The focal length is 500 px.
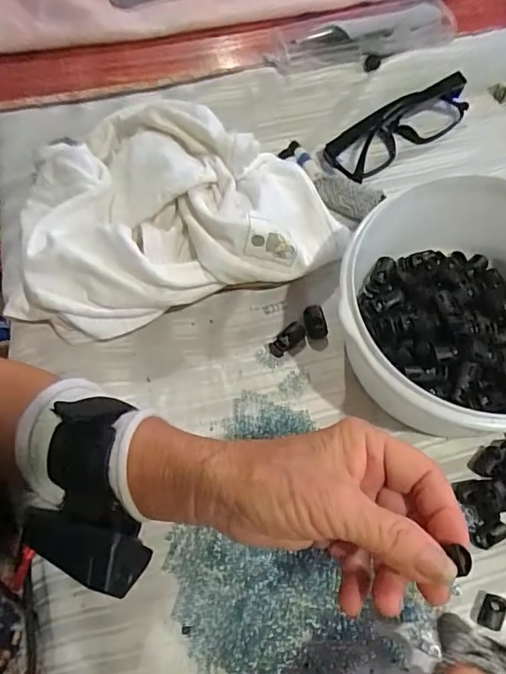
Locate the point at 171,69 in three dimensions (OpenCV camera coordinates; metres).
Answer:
(-0.076, -0.249, 0.511)

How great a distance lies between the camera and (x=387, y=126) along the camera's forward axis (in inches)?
17.09

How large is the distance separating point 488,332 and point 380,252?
90 millimetres

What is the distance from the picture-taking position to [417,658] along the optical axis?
0.27 meters

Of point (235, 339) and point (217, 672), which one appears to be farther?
point (235, 339)

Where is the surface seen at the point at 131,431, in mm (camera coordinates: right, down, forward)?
(-62, 49, 256)

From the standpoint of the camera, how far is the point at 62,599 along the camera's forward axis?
28.3 centimetres

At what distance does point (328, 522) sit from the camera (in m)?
0.21

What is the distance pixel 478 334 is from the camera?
0.31m

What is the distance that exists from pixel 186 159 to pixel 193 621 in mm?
293

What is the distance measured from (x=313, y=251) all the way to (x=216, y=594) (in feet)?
0.77

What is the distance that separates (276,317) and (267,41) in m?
0.28

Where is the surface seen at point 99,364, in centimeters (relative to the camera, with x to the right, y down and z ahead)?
(-10.5, 2.1, 34.9)

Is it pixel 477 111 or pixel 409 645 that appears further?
pixel 477 111

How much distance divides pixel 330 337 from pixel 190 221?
0.12 meters

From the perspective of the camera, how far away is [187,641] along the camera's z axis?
269 mm

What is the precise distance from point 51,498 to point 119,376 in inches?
3.76

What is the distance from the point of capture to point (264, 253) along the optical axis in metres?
0.34

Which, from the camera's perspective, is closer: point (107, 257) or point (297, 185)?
point (107, 257)

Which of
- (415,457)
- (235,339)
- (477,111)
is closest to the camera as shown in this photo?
(415,457)

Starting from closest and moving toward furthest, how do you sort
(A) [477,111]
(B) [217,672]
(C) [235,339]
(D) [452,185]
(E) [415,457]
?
(E) [415,457] → (B) [217,672] → (D) [452,185] → (C) [235,339] → (A) [477,111]

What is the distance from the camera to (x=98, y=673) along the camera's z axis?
0.26m

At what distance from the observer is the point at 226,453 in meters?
0.23
